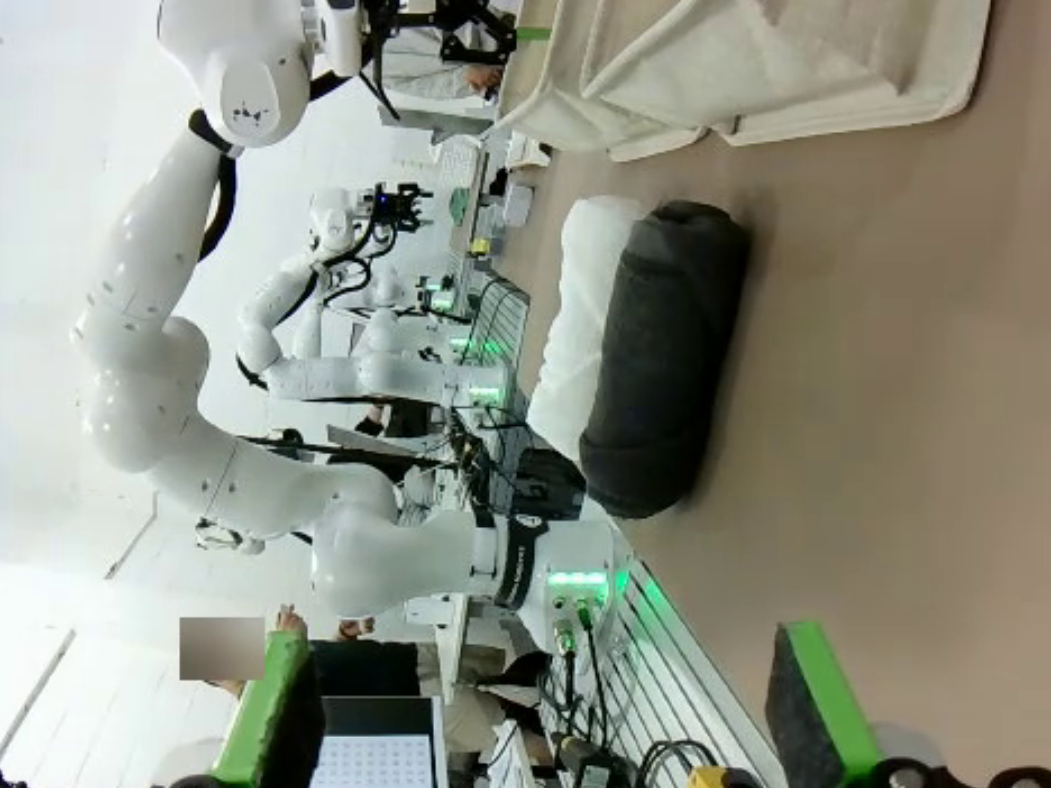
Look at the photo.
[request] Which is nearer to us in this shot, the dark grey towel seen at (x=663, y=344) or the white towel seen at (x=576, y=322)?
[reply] The dark grey towel
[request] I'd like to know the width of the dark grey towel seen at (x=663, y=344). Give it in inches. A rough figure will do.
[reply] ~3 inches
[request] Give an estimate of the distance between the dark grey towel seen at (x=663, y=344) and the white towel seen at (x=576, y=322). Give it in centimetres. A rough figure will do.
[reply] ~17 centimetres
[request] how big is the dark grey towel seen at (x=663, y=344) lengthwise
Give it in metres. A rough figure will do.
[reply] ~0.22 metres
